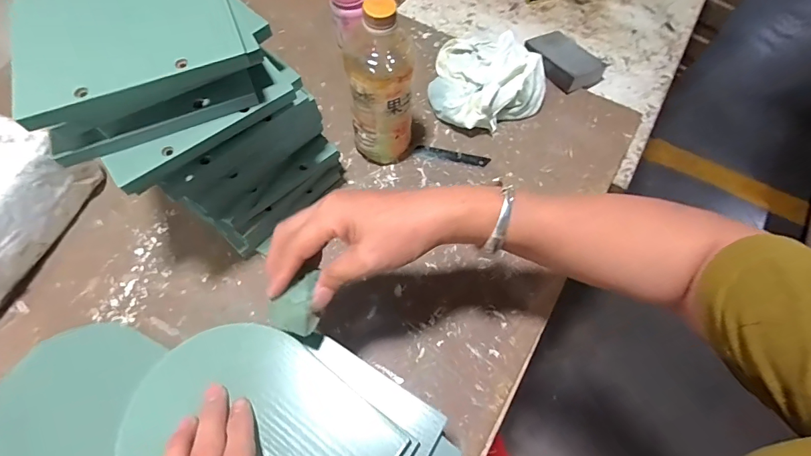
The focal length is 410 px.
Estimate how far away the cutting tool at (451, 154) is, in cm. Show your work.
Edges: (413, 148), (488, 163)
Physical span parallel to the image plane ≈ 10.0 cm
Apparent span = sqrt((488 - 413)^2 + (163 - 148)^2) = 76 px
Distance = focal length * physical span / apparent span = 410 * 10.0 / 76 = 53.9 cm
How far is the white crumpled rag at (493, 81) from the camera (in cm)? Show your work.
Edges: (429, 83), (546, 83)
Physical span parallel to the image plane ≈ 16.0 cm
Apparent span = 546 - 429 = 117 px
Distance = focal length * physical span / apparent span = 410 * 16.0 / 117 = 56.1 cm
